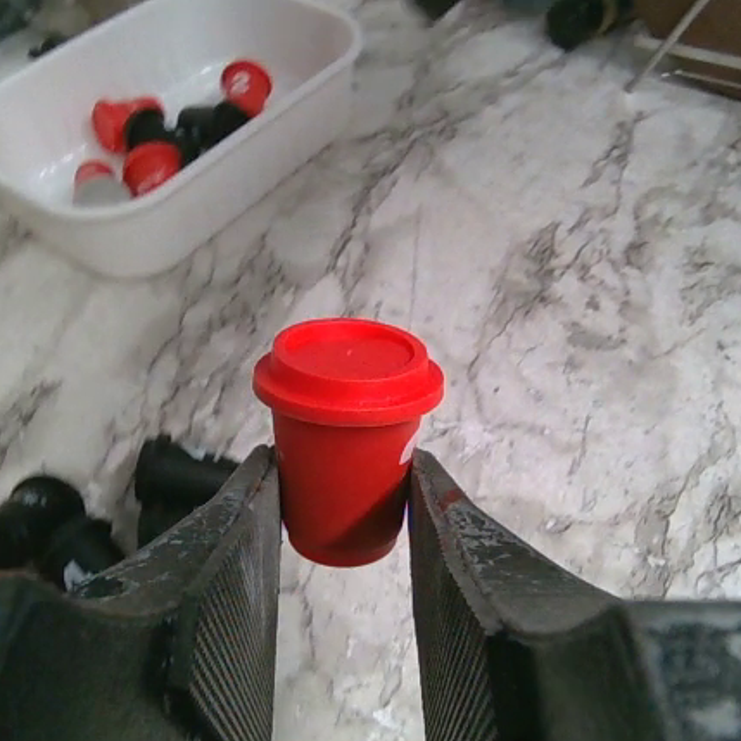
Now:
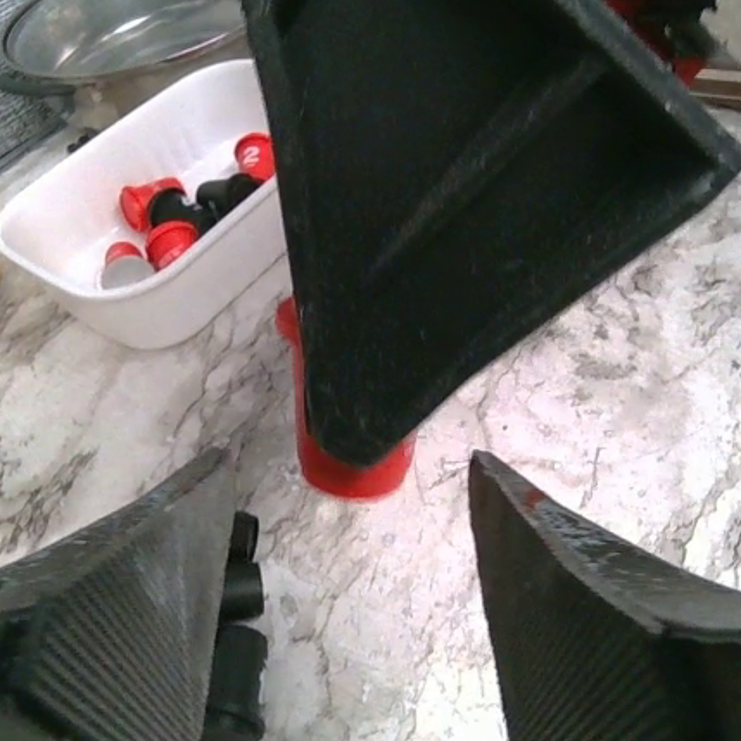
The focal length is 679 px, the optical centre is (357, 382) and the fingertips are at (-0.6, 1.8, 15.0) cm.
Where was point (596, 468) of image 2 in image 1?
[585, 437]
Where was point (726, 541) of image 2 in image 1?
[707, 515]
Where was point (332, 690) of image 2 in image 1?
[315, 643]
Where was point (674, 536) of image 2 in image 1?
[658, 507]
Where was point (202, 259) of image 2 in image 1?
[188, 189]
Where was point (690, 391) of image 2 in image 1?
[676, 368]
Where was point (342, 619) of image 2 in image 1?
[327, 572]
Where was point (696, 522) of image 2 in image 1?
[680, 495]
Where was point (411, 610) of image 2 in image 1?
[398, 567]
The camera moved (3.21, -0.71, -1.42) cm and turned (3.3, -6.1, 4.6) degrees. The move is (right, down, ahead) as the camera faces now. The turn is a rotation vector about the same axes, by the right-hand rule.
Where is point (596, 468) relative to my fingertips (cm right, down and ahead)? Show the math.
In image 1: (585, 437)
Lens distortion: small
With the camera's turn undone = (585, 437) rotated by (-3.3, 6.1, -4.6) degrees = (676, 457)
Shift in x = 676 - 596 = 80 px
Pixels from centre = 676 - 357 = 319 px
Depth = (focal length × move right - pixels from centre × move ahead) / shift = (679 × 3.21 - 319 × (-1.42)) / 80 = (2179.59 - (-452.98)) / 80 = 2632.57 / 80 = 32.9 cm
Right of the camera = (x - centre x) × depth / focal length = (596 - 357) × 32.9 / 679 = 11.6 cm
Down from the camera = (y - centre y) × depth / focal length = (468 - 382) × 32.9 / 679 = 4.2 cm
Offset = (right, down, depth) - fingertips = (11.6, 4.2, 32.9) - (-0.6, 1.8, 15.0) = (12.2, 2.4, 17.9) cm
Between the fingers? no
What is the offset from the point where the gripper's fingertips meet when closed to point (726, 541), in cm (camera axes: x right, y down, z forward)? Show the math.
In image 1: (707, 515)
Lens distortion: small
With the camera's turn undone = (707, 515) rotated by (-3.3, 6.1, -4.6) degrees = (822, 532)
Shift in x = 822 - 726 = 96 px
Pixels from centre = 822 - 357 = 465 px
Depth = (focal length × move right - pixels from centre × move ahead) / shift = (679 × 3.21 - 465 × (-1.42)) / 96 = (2179.59 - (-660.3)) / 96 = 2839.89 / 96 = 29.6 cm
Right of the camera ≈ 16.3 cm
Down from the camera ≈ 7.0 cm
Offset = (right, down, depth) - fingertips = (16.3, 7.0, 29.6) - (-0.6, 1.8, 15.0) = (16.9, 5.2, 14.6) cm
Between the fingers? no
